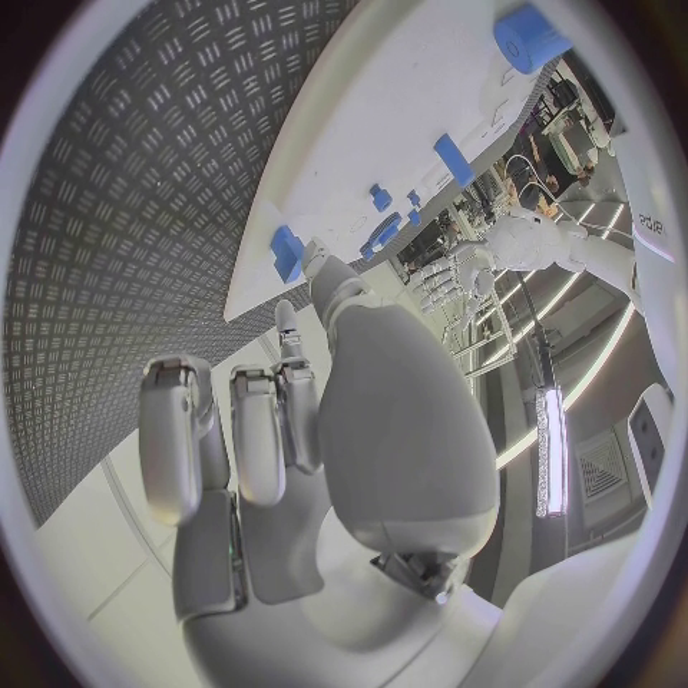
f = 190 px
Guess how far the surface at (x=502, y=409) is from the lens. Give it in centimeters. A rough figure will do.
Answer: Approx. 208 cm.
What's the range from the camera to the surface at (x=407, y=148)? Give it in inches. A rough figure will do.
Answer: Approx. 4 in.
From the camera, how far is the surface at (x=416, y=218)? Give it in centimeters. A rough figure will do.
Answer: Approx. 32 cm.
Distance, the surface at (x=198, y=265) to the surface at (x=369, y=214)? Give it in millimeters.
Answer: Approx. 181 mm.
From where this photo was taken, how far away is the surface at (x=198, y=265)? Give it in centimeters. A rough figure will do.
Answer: Approx. 9 cm.
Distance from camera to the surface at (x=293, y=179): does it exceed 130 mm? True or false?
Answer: False.
